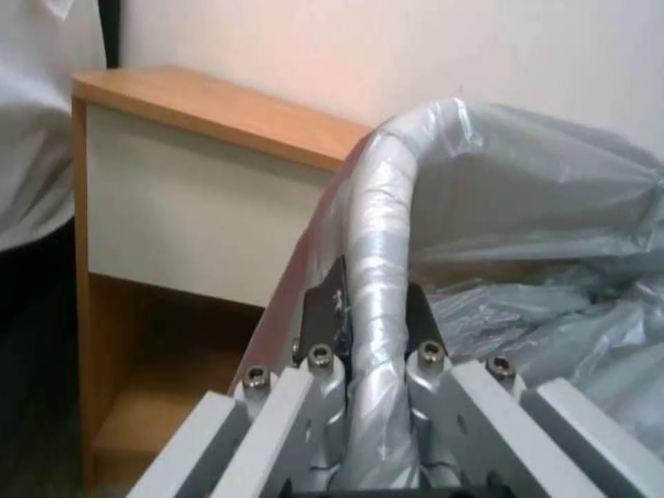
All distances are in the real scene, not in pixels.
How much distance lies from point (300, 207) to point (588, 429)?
0.35 m

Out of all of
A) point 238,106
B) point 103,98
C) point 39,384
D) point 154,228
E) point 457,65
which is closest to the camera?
point 103,98

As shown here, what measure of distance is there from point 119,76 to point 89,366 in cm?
27.5

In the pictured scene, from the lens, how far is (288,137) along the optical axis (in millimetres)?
380

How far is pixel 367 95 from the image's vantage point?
685 millimetres

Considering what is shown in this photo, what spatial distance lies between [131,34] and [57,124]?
26.6 centimetres

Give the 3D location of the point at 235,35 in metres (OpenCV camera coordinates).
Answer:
(-0.179, -0.301, 0.619)

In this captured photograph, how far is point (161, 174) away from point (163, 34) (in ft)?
1.16

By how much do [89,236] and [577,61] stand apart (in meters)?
0.91

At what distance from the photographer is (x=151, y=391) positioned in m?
0.56

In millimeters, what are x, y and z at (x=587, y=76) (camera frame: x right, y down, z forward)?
(549, -286, 721)

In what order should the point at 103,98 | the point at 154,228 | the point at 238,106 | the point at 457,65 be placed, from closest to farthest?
the point at 103,98
the point at 154,228
the point at 238,106
the point at 457,65

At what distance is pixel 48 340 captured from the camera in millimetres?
573

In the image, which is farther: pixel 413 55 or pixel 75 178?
pixel 413 55

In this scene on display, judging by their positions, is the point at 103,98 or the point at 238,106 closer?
the point at 103,98

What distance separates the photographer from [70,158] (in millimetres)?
444

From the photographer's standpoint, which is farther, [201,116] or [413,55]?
[413,55]

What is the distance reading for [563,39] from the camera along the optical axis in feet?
2.26

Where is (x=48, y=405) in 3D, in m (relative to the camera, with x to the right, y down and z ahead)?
(-0.466, 0.188, 0.547)

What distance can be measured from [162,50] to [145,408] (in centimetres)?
47.3

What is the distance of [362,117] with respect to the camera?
69.8 cm

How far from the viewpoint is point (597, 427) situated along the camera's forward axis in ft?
0.23

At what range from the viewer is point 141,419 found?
523 mm
